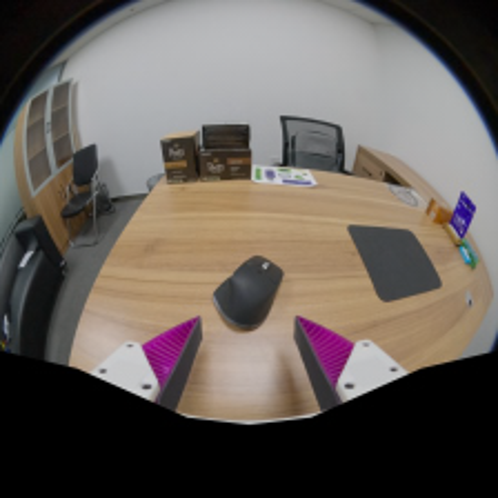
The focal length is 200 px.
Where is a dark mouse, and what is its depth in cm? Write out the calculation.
Position in the image: (245, 299)
Opposite edges: (234, 275), (267, 308)
Apparent size = √((267 - 234)² + (308 - 275)²) = 47 px
Physical size ≈ 6.1 cm
Depth = focal length · physical size / apparent size = 200 · 6.1 / 47 = 26.0 cm
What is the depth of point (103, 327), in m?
0.219
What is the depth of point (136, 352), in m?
0.086
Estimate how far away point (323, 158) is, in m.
0.950
